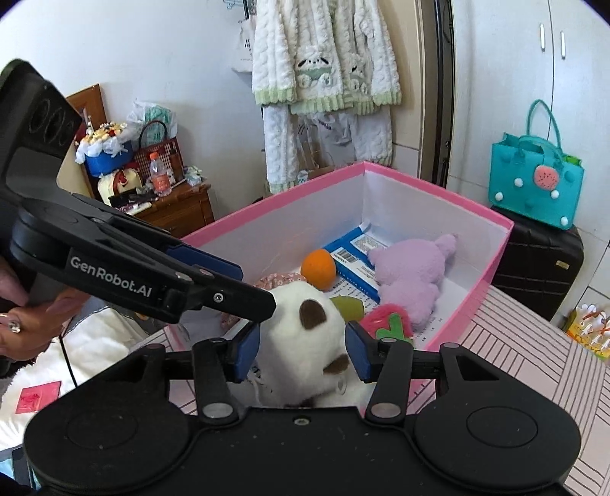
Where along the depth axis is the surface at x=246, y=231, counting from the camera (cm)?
26.7 cm.

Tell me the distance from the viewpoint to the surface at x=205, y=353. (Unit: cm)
9.6 cm.

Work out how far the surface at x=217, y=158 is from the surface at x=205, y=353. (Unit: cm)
140.2 cm.

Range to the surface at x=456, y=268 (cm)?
28.6 cm.

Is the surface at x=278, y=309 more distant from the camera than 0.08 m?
Yes.

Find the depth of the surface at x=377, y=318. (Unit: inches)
8.9 in.

